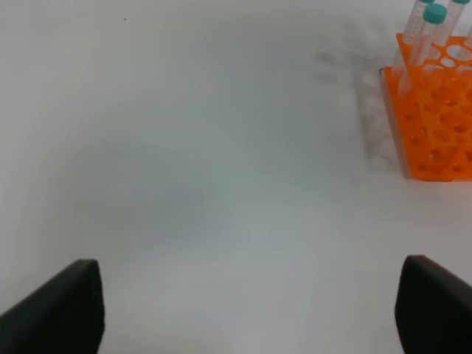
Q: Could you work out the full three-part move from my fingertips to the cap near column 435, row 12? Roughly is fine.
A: Right by 20 centimeters, up by 5 centimeters and forward by 40 centimeters
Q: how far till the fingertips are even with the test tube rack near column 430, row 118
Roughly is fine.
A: 35 centimeters
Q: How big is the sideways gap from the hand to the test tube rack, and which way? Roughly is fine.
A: Right by 19 centimeters
